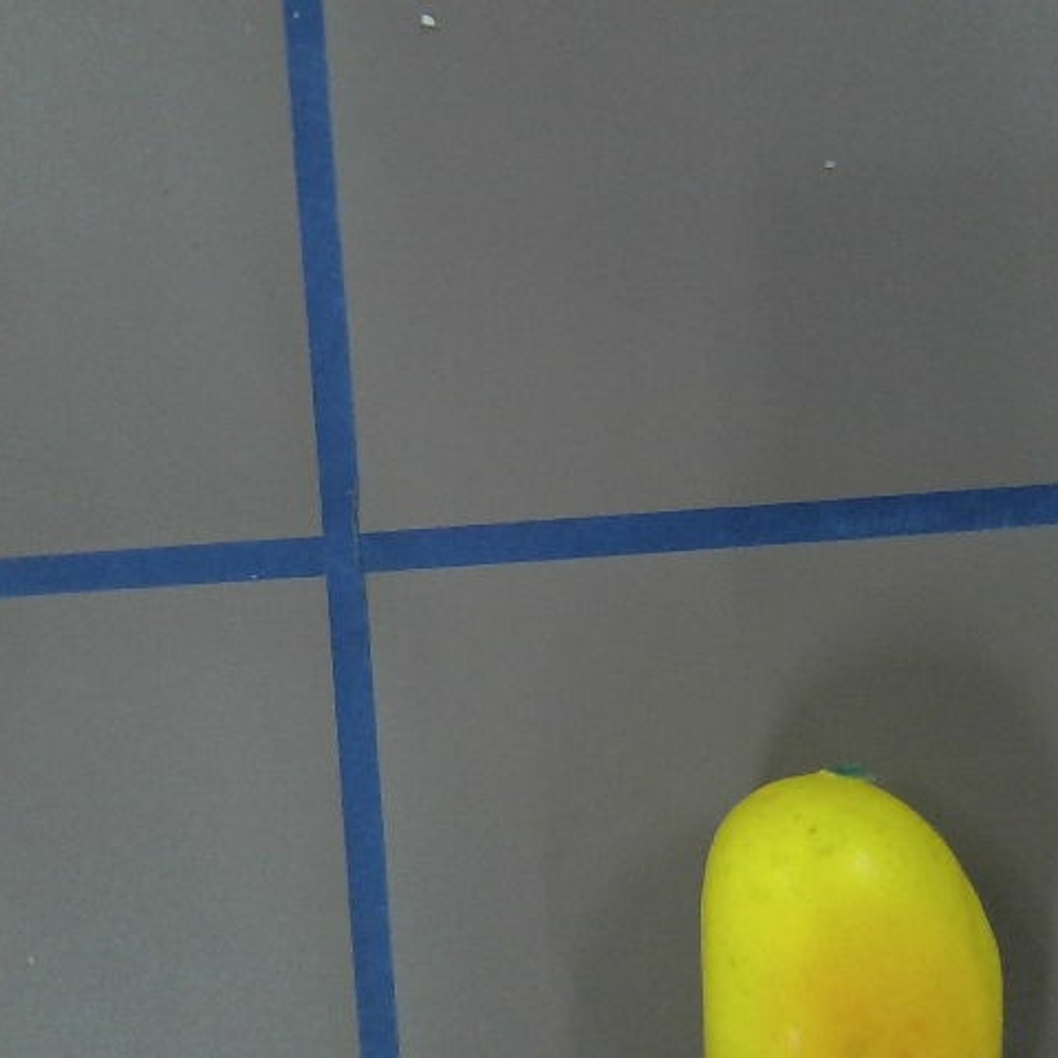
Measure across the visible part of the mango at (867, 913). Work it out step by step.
Real span ~ 5.7 cm
Opposite edges: (702, 913), (984, 913)
Apparent span = 984 - 702 = 282 px
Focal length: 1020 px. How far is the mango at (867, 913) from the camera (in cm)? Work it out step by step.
Depth = focal length * real span / apparent span = 1020 * 5.7 / 282 = 20.6 cm
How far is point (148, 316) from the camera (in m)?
0.258
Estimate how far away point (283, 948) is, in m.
0.264
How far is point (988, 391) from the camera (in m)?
0.246
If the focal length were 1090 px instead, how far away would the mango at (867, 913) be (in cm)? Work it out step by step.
Depth = focal length * real span / apparent span = 1090 * 5.7 / 282 = 22.0 cm
